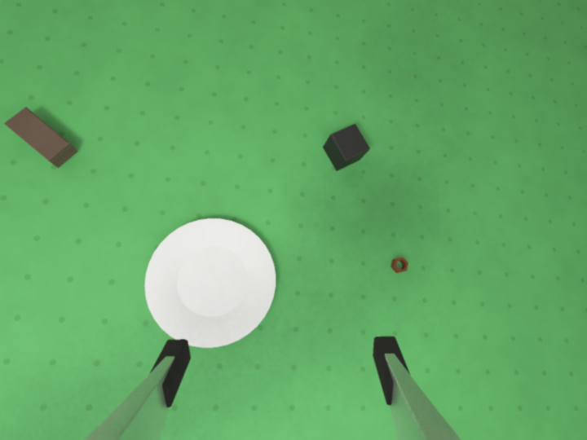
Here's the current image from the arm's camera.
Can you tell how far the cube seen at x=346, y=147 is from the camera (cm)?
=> About 43.7 centimetres.
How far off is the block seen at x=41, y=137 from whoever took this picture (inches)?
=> Estimated at 15.1 inches.
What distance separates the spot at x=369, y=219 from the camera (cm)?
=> The camera is 46.4 centimetres from the spot at x=369, y=219.
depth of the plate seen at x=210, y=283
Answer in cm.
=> That's 40.2 centimetres.
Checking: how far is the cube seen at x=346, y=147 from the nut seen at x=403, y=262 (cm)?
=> I get 17.4 centimetres.
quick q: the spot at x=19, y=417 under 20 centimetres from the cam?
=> No.
